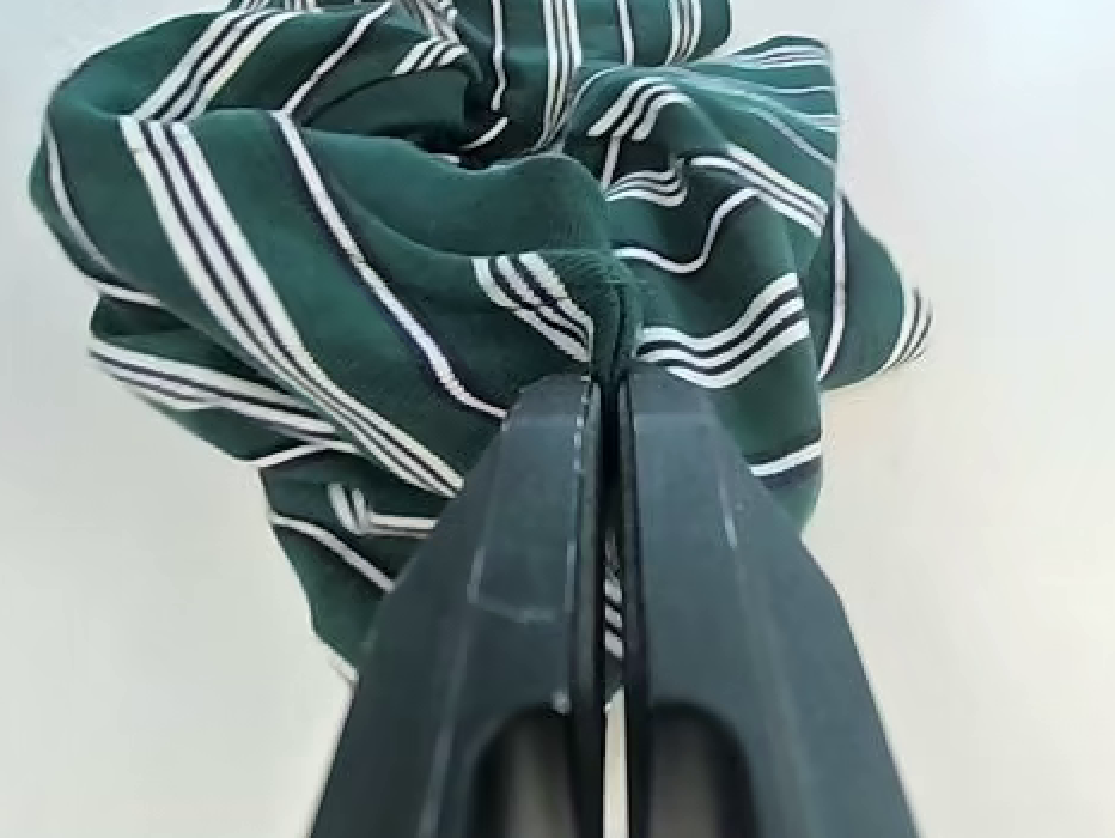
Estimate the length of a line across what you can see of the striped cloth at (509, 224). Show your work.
Real span ≈ 17.3 cm
Edge pixels: (118, 379), (834, 96)
Apparent span = √((834 − 118)² + (379 − 96)²) = 770 px
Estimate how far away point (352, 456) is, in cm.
13.6
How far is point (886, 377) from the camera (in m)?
0.17
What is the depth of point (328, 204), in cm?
12.7
